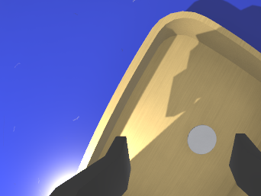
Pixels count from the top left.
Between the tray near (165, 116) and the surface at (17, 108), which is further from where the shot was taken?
surface at (17, 108)
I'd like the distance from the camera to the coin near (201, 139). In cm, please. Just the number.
14.1
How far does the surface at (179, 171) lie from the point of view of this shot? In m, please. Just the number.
0.145
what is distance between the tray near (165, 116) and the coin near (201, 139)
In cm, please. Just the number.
3.4
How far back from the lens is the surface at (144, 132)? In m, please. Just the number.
0.150
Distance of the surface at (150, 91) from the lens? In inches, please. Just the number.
5.9
